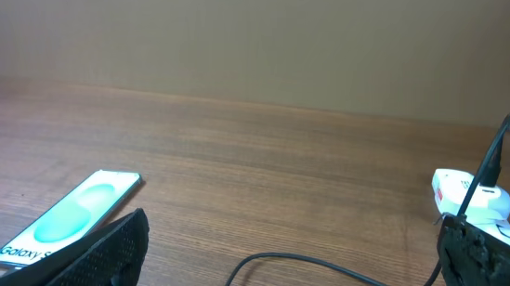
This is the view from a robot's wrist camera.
Prompt: Lateral offset, tool tip to the phone at (84, 208)?
Response: left: 243 mm

